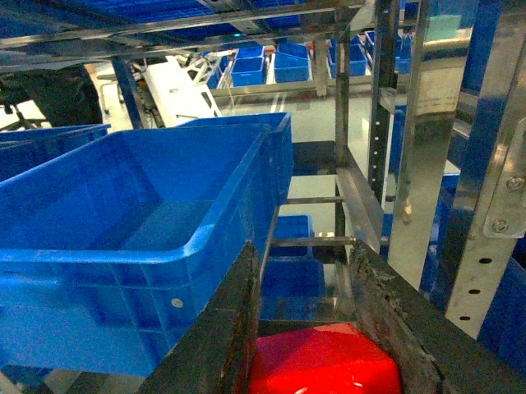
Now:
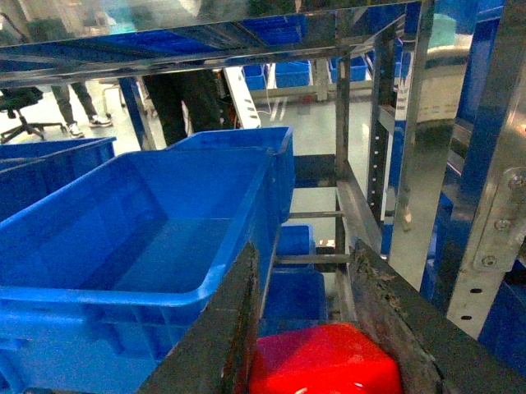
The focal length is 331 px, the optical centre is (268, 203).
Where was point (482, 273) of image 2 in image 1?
[492, 240]
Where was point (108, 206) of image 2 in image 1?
[98, 185]
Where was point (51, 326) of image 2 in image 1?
[23, 289]
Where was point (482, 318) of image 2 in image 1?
[491, 291]
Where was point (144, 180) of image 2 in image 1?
[136, 160]
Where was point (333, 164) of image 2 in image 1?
[332, 151]
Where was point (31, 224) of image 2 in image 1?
[13, 196]
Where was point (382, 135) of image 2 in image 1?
[383, 120]
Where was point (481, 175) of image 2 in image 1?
[492, 128]
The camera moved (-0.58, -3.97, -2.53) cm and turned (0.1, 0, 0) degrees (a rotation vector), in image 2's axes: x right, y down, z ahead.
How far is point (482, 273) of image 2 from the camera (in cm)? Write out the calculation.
Same point in image 1: (492, 240)
Lens distortion: small
With the camera's turn undone = (492, 240) rotated by (-0.1, 0, 0) degrees = (492, 241)
Shift in y = 241 - 273 = -32 px
Pixels from centre = 241 - 203 = 38 px
Depth = (focal length × move down - pixels from centre × move ahead) / shift = (331 × (-3.97) - 38 × (-2.53)) / (-32) = (-1314.07 - (-96.14)) / (-32) = -1217.93 / (-32) = 38.1 cm
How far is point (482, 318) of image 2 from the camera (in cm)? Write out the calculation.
Same point in image 1: (491, 291)
Lens distortion: small
With the camera's turn undone = (491, 291) rotated by (-0.1, 0, 0) degrees = (491, 292)
Shift in y = 292 - 318 = -26 px
Pixels from centre = 292 - 203 = 89 px
Depth = (focal length × move down - pixels from centre × move ahead) / shift = (331 × (-3.97) - 89 × (-2.53)) / (-26) = (-1314.07 - (-225.17)) / (-26) = -1088.9 / (-26) = 41.9 cm
